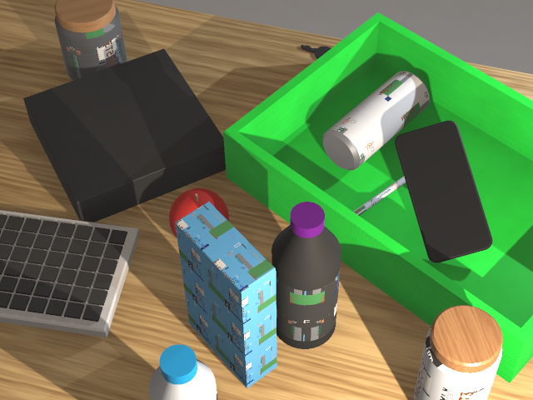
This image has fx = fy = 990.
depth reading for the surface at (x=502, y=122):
111.3 cm
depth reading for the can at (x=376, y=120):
108.9 cm
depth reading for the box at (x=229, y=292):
84.0 cm
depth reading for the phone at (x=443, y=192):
103.1 cm
